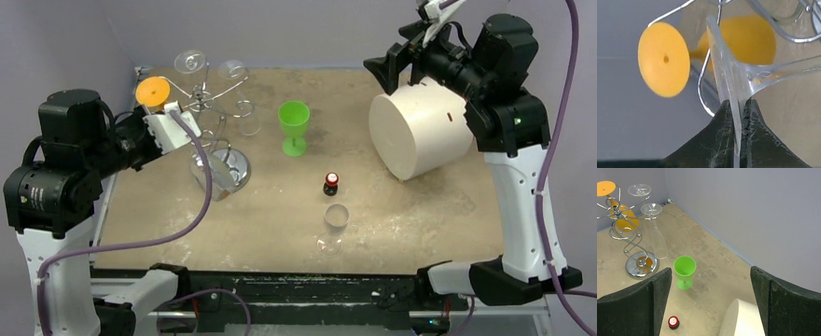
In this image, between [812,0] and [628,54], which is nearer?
[812,0]

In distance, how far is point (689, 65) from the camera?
0.287 m

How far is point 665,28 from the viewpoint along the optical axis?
296 mm

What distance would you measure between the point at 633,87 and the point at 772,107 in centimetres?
32.6

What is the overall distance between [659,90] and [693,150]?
233mm

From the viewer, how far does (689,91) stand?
0.802 meters

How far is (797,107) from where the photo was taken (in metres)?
0.581

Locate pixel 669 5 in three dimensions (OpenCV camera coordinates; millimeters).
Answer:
(-101, -209, 801)

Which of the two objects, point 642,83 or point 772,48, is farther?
point 642,83

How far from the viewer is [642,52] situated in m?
0.325

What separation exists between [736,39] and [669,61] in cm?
9.4

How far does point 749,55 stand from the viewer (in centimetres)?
37.3

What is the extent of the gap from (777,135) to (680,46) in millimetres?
399

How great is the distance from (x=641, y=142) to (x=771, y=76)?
491 millimetres

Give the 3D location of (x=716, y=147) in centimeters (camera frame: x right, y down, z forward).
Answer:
(0.2, 1.8, 9.0)

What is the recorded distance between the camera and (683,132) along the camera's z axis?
66.2 cm

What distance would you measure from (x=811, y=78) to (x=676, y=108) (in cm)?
32.2

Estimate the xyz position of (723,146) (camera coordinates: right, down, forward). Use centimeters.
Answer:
(0.4, 1.8, 9.1)

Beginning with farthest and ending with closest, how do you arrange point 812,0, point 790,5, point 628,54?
point 628,54 > point 790,5 > point 812,0

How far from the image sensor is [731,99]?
0.135 m

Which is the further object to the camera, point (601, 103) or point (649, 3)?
point (649, 3)

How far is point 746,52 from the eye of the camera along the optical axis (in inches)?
14.48

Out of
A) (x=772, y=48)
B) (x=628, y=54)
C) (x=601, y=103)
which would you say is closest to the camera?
(x=772, y=48)
